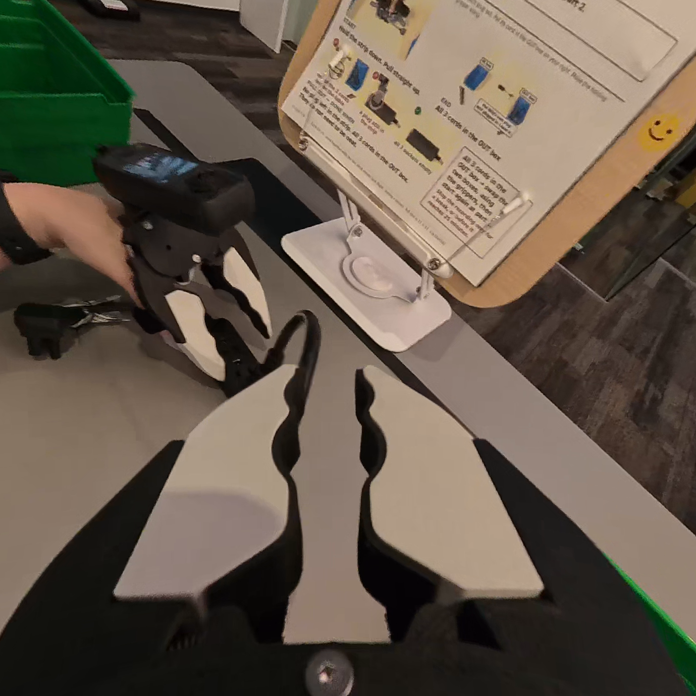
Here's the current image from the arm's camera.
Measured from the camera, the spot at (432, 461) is 8.8 centimeters away.
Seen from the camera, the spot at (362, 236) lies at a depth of 63.4 centimeters.
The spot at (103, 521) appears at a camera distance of 7.1 centimeters.
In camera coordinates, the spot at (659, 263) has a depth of 329.9 centimeters.
